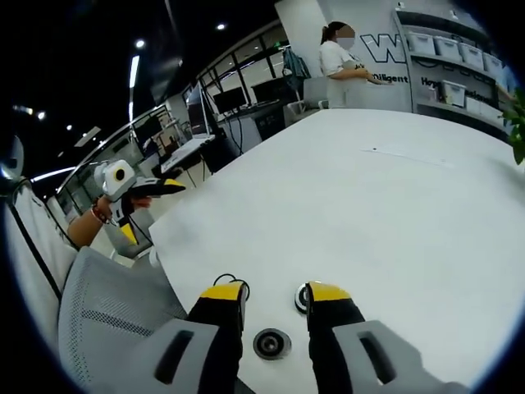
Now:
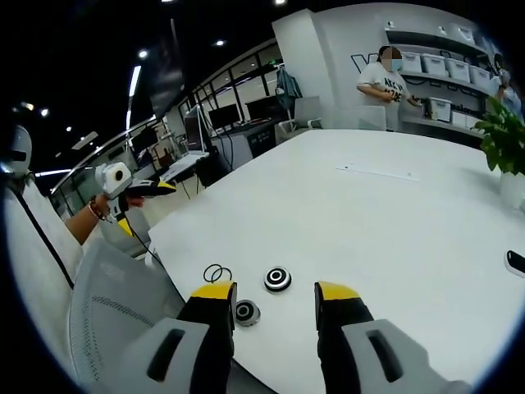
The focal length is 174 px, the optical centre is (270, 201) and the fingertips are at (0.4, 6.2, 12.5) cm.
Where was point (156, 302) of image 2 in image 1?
[152, 312]
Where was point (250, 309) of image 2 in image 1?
[279, 342]
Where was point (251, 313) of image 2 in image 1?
[280, 347]
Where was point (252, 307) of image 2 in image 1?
[281, 340]
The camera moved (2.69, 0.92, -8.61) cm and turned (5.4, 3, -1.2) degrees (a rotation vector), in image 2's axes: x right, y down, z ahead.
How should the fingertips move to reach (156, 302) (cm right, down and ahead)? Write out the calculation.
Match in image 1: (152, 312)
Lens distortion: too large to triangulate
Estimated depth: about 22.8 cm
Right of the camera: about -20.9 cm
Down from the camera: about 18.5 cm
Offset = (right, down, depth) - fingertips = (-20.9, 18.5, 22.8) - (0.4, 6.2, 12.5) = (-21.3, 12.3, 10.3) cm
Would the fingertips close on that exact spot? no
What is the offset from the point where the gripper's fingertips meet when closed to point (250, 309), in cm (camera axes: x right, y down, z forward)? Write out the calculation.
Match in image 1: (279, 342)
Lens distortion: too large to triangulate
Estimated depth: about 21.5 cm
Right of the camera: about -2.8 cm
Down from the camera: about 15.4 cm
Offset = (right, down, depth) - fingertips = (-2.8, 15.4, 21.5) - (0.4, 6.2, 12.5) = (-3.2, 9.2, 9.0) cm
Would the fingertips close on that exact spot? no
